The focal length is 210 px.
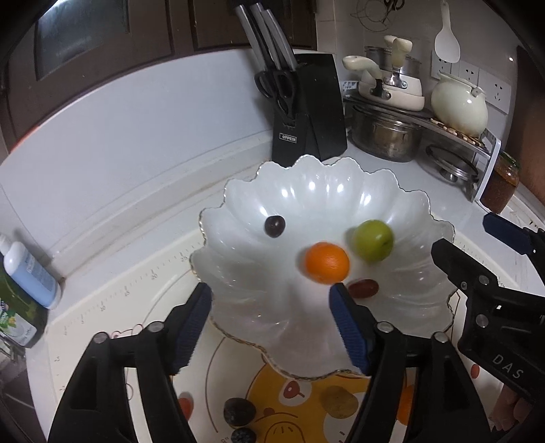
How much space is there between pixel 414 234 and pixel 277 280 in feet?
0.61

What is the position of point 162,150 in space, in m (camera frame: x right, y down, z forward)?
(-0.181, -0.136, 0.300)

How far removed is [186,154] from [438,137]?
0.66 m

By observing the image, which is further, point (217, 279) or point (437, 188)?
point (437, 188)

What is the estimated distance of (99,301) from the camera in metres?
0.22

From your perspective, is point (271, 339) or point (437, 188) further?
point (437, 188)

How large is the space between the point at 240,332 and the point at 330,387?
0.340ft

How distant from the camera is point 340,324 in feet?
0.30

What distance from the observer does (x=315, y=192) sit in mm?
293

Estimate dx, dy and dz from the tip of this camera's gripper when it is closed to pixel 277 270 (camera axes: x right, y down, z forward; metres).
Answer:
(0.009, 0.010, 0.108)

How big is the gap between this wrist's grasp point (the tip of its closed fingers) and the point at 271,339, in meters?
0.06

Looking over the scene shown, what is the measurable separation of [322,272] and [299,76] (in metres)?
0.28

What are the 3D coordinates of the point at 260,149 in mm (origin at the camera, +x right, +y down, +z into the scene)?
(-20, -172, 419)

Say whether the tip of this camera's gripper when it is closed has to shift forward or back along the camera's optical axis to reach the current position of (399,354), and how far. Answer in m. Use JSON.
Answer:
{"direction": "back", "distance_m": 0.076}

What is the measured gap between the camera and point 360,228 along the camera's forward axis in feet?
0.73

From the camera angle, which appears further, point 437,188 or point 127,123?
point 437,188

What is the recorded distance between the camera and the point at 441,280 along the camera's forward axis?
15.5cm

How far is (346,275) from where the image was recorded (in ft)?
0.70

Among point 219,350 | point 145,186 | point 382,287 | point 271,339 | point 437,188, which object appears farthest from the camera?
point 437,188

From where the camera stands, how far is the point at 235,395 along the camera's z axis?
0.15 meters

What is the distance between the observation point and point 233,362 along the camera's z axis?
172 mm

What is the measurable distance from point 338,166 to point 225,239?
0.625 ft

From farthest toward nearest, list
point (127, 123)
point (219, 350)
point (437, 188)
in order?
point (437, 188) > point (127, 123) > point (219, 350)

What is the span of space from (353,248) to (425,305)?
0.12m

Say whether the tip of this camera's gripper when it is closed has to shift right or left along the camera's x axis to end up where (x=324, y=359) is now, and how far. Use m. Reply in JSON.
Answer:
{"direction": "right", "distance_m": 0.042}

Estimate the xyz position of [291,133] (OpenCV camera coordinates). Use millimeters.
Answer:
(38, -178, 351)

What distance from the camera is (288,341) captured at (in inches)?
6.46
